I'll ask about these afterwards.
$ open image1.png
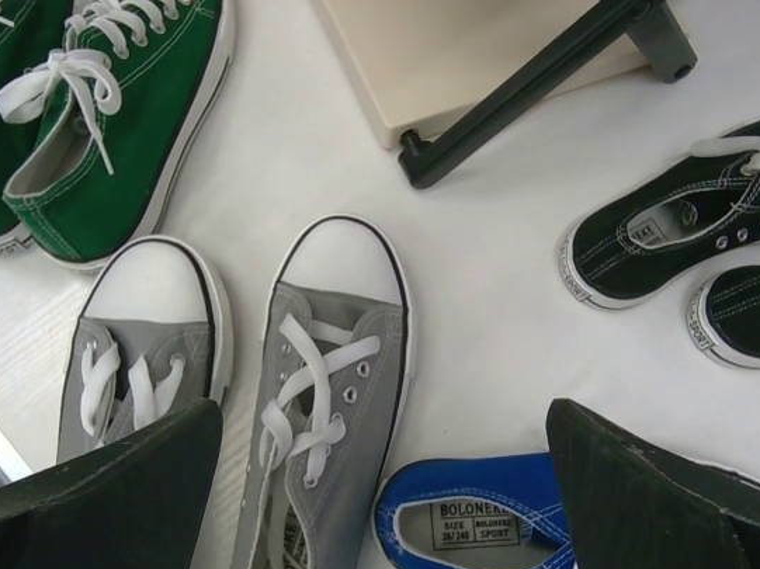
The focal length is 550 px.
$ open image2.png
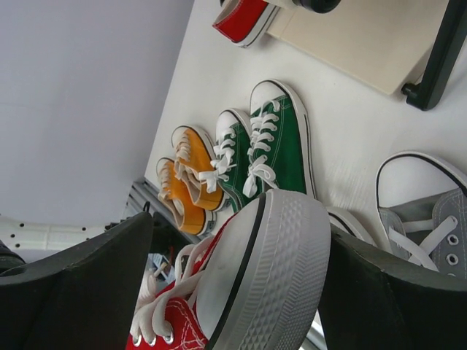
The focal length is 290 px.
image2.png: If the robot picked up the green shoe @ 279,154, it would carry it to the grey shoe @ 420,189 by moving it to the right in the frame.
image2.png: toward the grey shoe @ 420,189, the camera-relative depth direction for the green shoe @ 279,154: closer
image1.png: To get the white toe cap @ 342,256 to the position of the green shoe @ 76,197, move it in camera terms 13.8 centimeters to the left, 2.8 centimeters up and 2.6 centimeters back.
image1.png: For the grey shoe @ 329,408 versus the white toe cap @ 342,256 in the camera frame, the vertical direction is down.
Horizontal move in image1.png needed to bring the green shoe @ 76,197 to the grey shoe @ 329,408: right.
